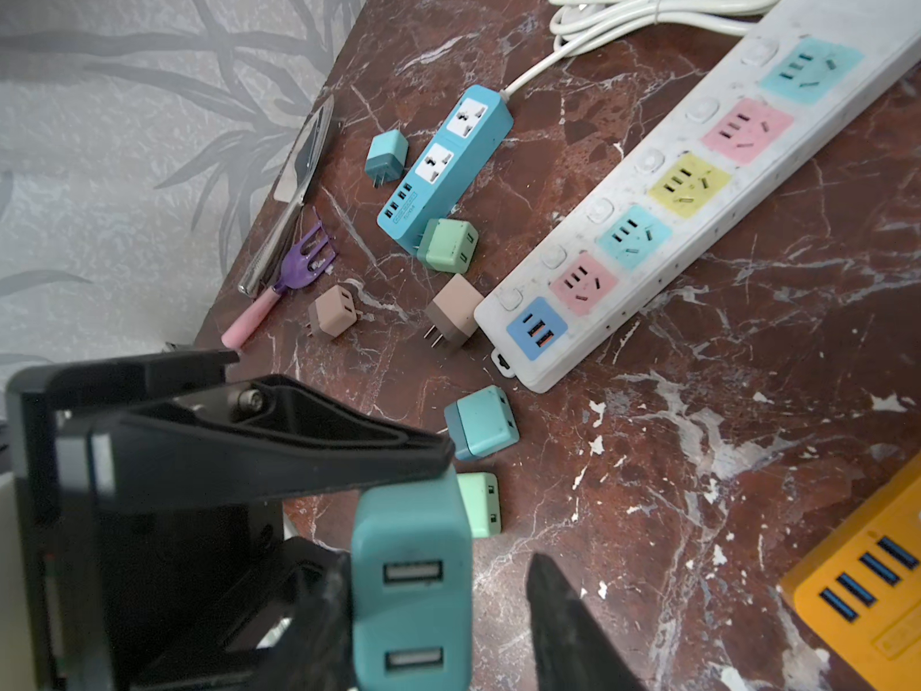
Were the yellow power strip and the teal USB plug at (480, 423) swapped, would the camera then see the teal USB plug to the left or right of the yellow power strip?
right
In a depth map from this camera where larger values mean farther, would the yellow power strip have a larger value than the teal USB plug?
no
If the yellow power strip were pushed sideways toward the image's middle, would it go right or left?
left
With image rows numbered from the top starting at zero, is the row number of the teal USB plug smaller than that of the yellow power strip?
yes
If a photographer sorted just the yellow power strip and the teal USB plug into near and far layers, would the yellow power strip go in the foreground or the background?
the foreground
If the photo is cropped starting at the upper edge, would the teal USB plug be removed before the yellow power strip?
yes
